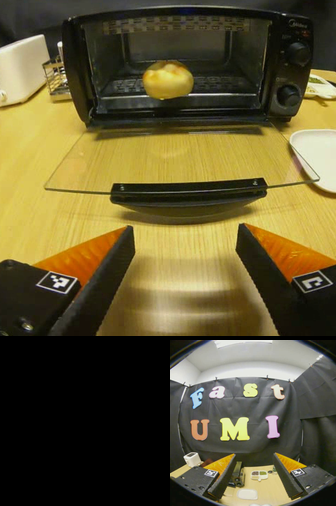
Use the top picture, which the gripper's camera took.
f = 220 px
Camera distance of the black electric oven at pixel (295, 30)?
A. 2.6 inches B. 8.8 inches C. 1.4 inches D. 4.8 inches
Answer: B
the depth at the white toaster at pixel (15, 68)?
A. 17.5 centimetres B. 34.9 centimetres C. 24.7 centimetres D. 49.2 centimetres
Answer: B
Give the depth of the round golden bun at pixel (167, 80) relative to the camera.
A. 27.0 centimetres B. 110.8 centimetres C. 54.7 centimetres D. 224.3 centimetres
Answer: A
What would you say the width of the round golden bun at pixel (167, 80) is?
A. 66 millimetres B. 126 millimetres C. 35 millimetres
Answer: A
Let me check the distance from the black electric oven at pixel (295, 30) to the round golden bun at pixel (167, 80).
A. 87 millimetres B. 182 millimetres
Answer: B
